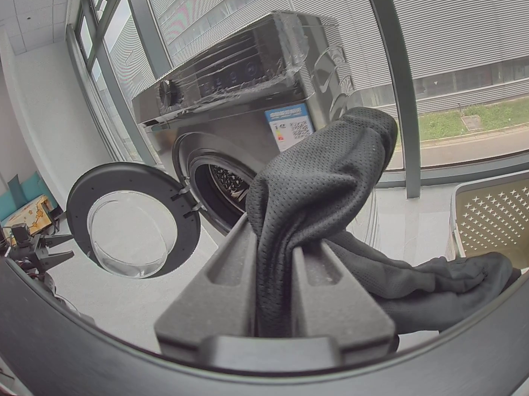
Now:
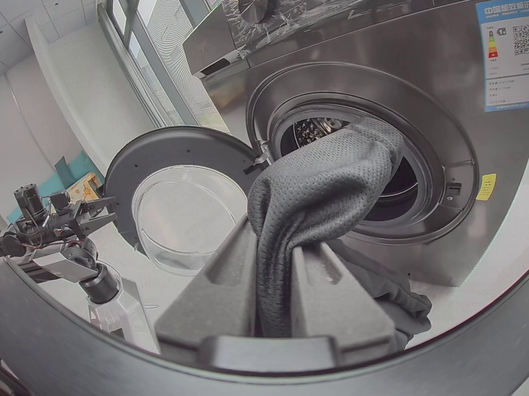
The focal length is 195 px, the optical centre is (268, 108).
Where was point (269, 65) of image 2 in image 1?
[179, 129]
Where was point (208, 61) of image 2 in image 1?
[147, 118]
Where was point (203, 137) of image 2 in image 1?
[141, 171]
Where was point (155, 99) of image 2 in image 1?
[112, 125]
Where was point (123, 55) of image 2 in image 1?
[85, 79]
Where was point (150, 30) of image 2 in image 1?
[112, 57]
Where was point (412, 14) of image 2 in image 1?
[236, 115]
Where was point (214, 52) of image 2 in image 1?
[150, 113]
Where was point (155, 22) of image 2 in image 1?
[117, 50]
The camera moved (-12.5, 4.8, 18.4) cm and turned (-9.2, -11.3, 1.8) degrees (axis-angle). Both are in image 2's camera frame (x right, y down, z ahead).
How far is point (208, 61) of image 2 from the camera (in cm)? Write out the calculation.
In image 1: (147, 118)
Lens distortion: too large to triangulate
Depth by eye ≈ 38.9 cm
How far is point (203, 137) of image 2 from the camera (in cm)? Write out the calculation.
In image 1: (141, 171)
Lens distortion: too large to triangulate
Depth by eye ≈ 41.5 cm
